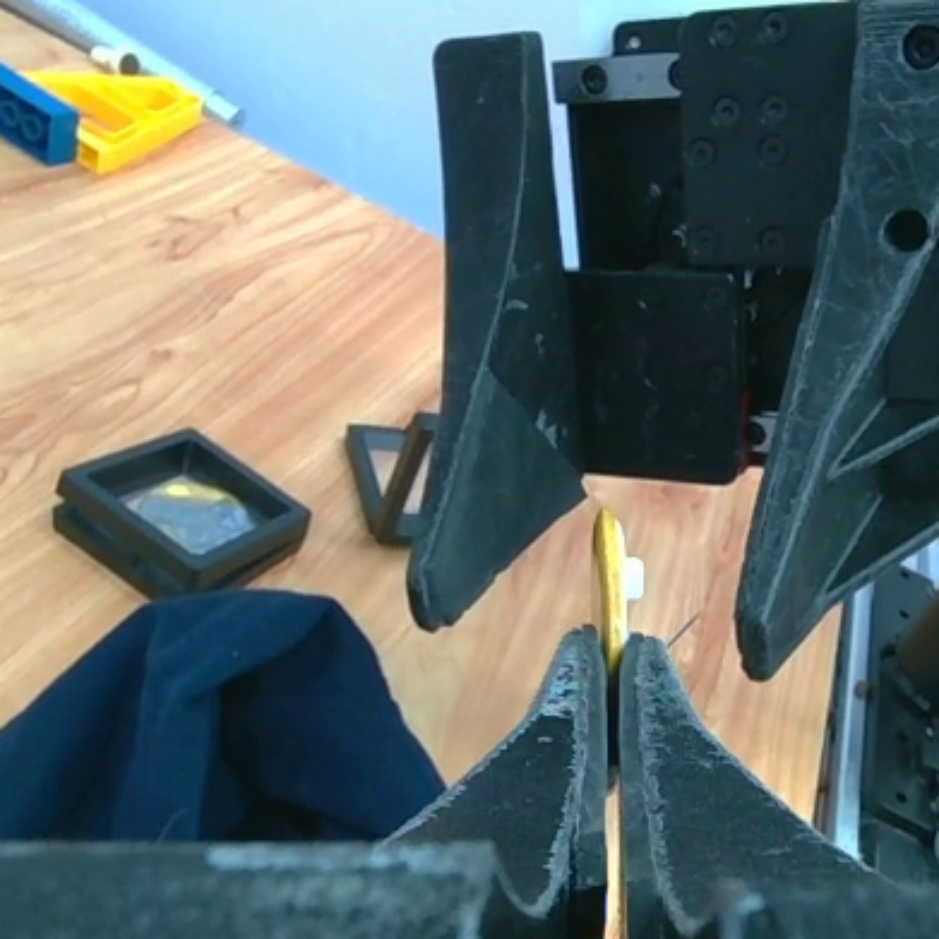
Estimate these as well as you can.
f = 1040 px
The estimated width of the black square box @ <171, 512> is 74 millimetres.
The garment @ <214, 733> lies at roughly 245 millimetres from the camera.
